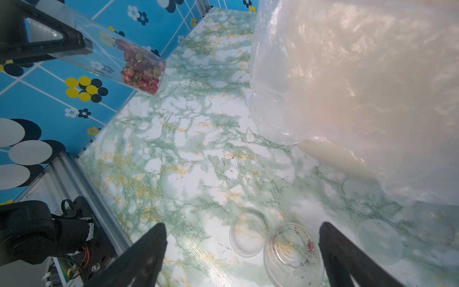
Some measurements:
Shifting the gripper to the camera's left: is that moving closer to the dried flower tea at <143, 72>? yes
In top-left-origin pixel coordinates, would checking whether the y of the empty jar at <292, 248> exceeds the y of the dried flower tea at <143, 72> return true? yes
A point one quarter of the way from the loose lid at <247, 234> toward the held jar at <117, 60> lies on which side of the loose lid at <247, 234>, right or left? left
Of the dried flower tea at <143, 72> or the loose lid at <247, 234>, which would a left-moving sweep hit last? the dried flower tea
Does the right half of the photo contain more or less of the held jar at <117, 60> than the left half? less
